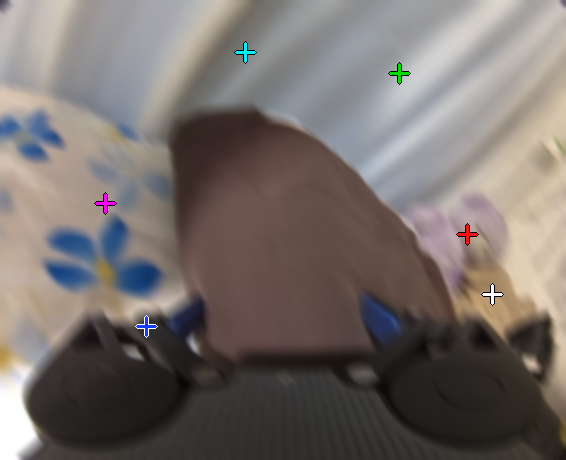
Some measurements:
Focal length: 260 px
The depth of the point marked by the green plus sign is 40.0 cm.
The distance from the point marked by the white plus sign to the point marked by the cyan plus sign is 76.0 cm.
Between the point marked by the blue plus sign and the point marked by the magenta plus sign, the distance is 18.4 cm.
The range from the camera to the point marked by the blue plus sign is 8.1 cm.
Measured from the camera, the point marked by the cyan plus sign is 33.5 cm away.
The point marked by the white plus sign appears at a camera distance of 51.1 cm.
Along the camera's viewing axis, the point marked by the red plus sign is 52.7 cm out.
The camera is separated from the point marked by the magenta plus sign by 20.7 cm.
